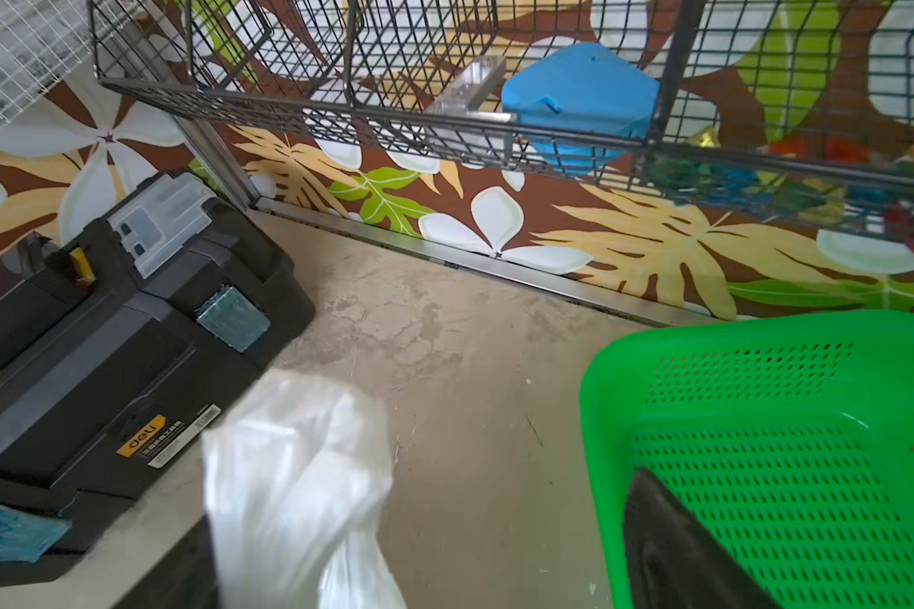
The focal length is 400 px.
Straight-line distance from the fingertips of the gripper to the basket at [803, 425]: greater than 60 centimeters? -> No.
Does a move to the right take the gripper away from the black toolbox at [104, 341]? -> Yes.
